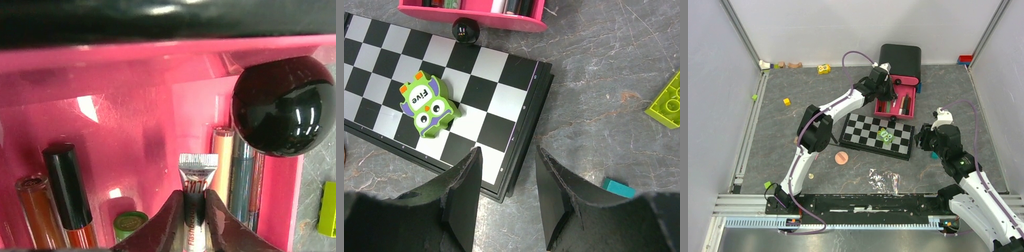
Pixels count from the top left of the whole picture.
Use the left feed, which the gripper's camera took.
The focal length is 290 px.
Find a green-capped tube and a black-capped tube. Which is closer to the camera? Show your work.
Green-capped tube: pixel (129, 224), depth ≈ 15.3 cm
Black-capped tube: pixel (67, 189), depth ≈ 12.9 cm
Depths: 12.9 < 15.3
Closer: black-capped tube
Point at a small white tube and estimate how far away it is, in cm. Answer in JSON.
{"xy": [198, 170], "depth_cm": 12.3}
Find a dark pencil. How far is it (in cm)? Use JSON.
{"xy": [240, 185], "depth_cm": 18.9}
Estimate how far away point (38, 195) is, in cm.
12.2
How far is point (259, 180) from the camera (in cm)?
19.8
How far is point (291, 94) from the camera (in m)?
0.07
